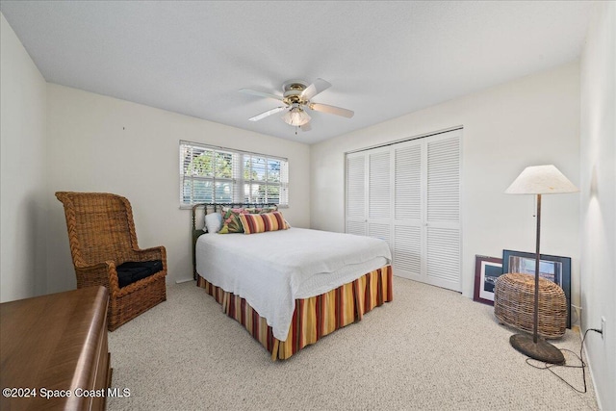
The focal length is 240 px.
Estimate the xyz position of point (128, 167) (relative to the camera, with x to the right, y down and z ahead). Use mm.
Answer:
(-2398, -501, 3174)

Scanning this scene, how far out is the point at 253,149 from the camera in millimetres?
4383

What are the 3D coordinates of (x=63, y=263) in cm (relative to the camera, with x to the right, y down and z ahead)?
(-284, 67, 275)

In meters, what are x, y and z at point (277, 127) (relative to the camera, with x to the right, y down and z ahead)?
(-0.53, -1.35, 4.13)

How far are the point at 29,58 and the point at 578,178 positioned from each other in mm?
5314

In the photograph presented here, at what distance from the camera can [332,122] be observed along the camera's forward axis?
3.91 m

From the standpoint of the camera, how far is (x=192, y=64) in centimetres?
229

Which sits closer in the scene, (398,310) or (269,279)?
(269,279)

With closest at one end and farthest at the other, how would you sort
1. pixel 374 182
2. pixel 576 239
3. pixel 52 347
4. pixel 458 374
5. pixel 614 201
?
pixel 52 347, pixel 614 201, pixel 458 374, pixel 576 239, pixel 374 182

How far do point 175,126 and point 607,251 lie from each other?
4.51 meters

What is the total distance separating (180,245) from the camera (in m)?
3.59

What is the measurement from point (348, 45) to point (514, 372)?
2.80 m

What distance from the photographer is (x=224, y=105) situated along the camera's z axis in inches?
127

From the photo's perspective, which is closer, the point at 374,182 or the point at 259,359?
the point at 259,359

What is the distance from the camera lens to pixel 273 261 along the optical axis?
202 cm

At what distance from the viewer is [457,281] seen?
3.16 m

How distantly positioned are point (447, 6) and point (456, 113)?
1.77 metres

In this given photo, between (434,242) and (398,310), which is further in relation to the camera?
(434,242)

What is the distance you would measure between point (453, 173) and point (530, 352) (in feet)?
6.79

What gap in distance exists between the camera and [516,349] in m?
1.93

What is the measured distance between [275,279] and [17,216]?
7.48 feet

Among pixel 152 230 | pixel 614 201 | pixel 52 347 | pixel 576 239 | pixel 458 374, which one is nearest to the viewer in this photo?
pixel 52 347

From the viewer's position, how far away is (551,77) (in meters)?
2.43
